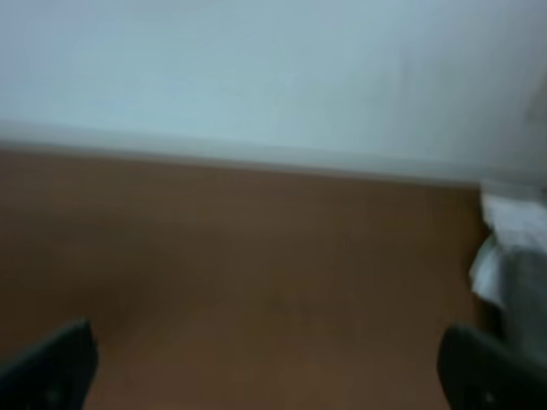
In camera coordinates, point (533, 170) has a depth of 622 mm.
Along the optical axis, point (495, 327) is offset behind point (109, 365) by 64 mm.
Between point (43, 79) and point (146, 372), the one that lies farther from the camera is point (43, 79).
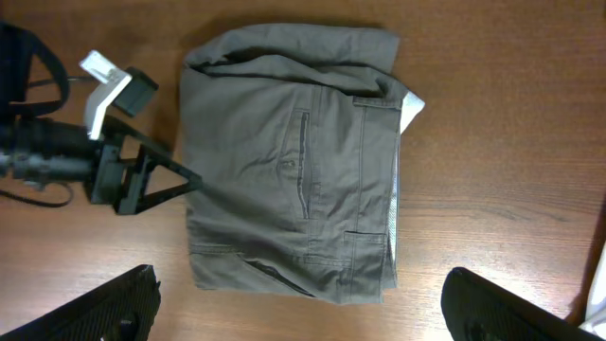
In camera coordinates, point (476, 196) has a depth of 364 mm.
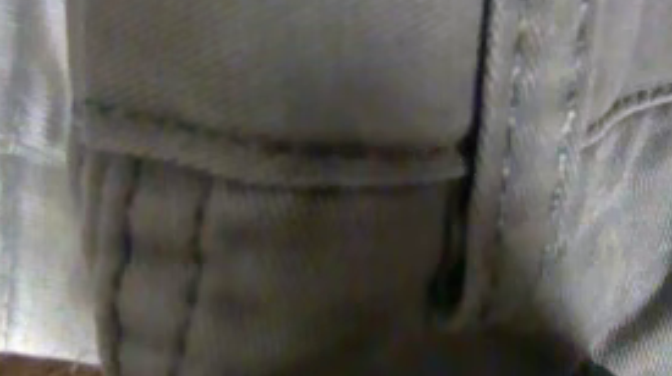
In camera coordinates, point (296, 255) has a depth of 79 mm.
